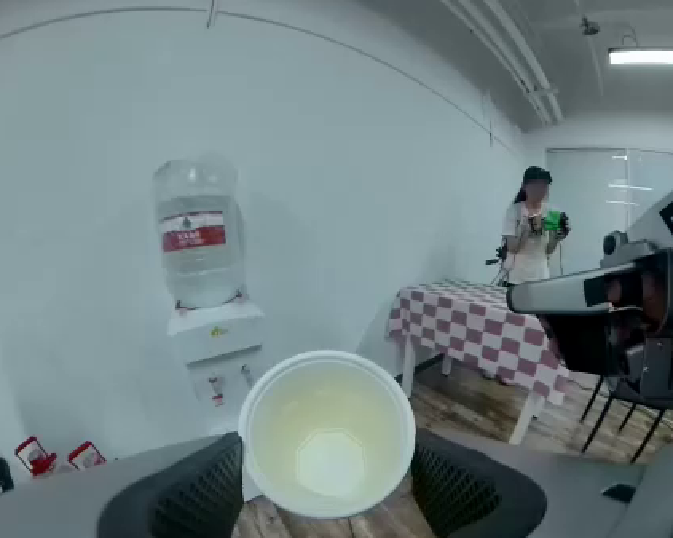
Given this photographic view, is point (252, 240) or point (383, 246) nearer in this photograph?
point (252, 240)

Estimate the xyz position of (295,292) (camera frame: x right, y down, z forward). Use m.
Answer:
(-0.176, 0.101, 1.031)

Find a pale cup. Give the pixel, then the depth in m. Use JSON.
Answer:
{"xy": [327, 436], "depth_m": 0.089}

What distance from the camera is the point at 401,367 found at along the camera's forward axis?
1.518 metres

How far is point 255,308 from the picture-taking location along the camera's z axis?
72.7cm

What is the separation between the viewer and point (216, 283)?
2.182 ft

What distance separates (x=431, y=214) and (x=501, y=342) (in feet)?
2.997

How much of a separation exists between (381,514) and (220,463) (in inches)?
41.17

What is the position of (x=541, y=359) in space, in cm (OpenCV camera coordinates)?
(78.6, 30.6, 71.6)

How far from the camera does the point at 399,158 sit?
1316 millimetres

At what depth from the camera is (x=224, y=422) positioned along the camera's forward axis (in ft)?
2.062

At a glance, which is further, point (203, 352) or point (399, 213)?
point (399, 213)

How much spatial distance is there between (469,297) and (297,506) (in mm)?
1209

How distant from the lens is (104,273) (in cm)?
60.3

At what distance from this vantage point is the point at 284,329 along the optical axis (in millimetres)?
1013

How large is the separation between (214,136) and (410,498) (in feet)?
5.220

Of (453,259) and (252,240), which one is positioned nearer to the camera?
(252,240)

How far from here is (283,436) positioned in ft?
0.278
